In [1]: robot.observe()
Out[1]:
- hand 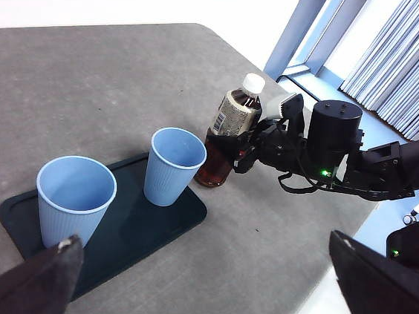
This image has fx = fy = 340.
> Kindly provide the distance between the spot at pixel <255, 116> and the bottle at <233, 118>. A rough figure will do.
4 cm
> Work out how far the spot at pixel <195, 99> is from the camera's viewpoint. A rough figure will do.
81 cm
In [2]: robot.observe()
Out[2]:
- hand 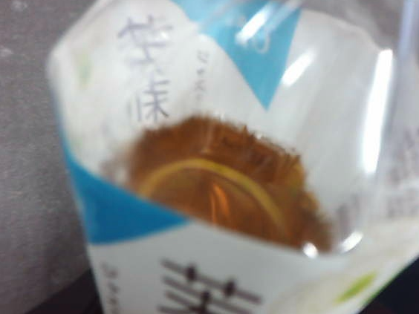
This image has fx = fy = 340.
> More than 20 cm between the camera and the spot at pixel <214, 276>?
No
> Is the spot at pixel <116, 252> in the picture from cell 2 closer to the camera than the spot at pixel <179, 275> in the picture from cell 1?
Yes
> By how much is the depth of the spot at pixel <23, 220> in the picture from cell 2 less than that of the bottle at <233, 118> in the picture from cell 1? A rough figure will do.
31 cm
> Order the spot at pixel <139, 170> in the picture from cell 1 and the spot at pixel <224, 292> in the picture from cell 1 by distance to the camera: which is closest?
The spot at pixel <224, 292> in the picture from cell 1
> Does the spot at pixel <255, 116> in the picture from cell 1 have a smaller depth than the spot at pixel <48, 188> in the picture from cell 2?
No
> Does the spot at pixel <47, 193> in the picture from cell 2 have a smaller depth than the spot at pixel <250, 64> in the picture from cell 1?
Yes
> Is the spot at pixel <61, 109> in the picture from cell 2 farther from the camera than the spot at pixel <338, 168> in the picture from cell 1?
No
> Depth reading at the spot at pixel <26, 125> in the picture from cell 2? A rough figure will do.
26 cm
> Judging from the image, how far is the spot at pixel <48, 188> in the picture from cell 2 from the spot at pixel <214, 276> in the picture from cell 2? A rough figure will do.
20 cm
